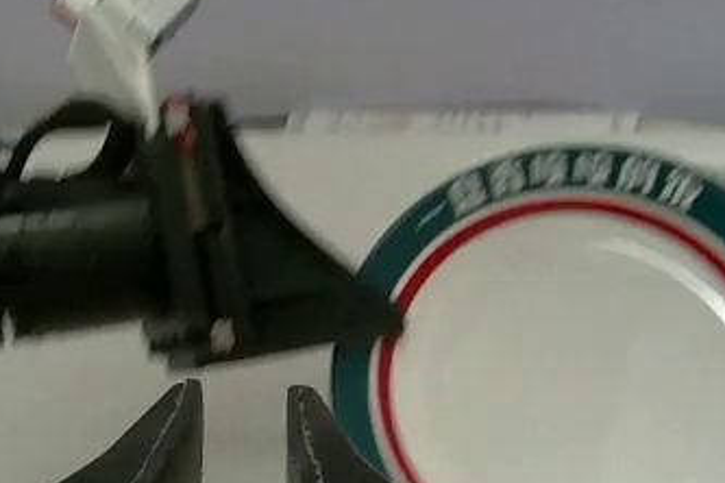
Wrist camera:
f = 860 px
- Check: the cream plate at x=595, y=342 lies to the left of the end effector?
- No.
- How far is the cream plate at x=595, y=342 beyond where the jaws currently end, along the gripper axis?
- About 13.3 cm along the axis.
